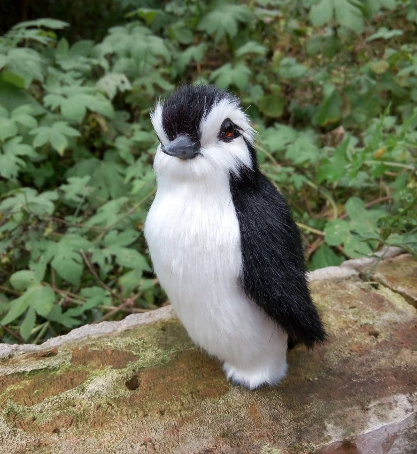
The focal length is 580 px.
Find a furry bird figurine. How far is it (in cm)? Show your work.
Position in the image: (226, 239)
Edges: (183, 87), (271, 384)
Size in the image = √((271 − 183)² + (384 − 87)²) = 310 px
Actual size ≈ 17.0 cm
Depth = focal length × actual size ÷ size in the image = 580 × 17.0 ÷ 310 = 31.8 cm
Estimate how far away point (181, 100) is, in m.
0.309
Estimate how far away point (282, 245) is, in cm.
32.6
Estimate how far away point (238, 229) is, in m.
0.315
